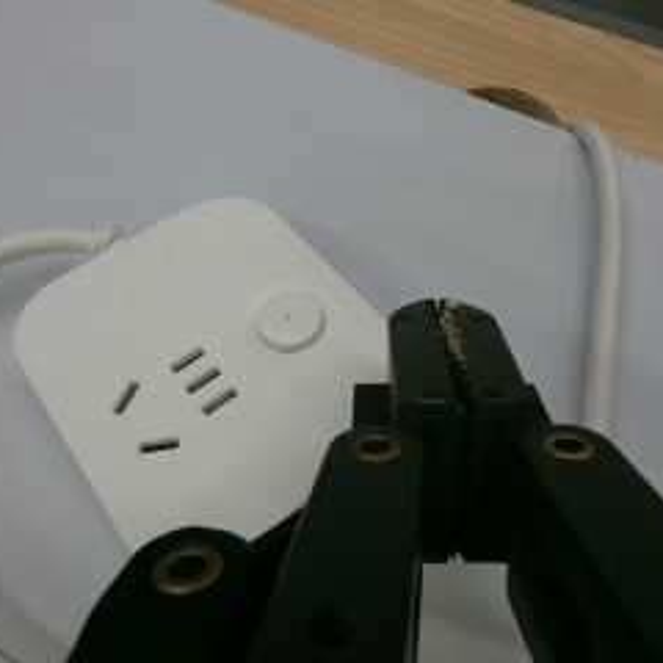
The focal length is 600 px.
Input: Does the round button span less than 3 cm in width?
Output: Yes.
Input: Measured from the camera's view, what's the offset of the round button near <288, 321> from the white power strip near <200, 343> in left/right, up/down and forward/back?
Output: Right by 1.9 cm, up by 0.5 cm, forward by 0.1 cm.
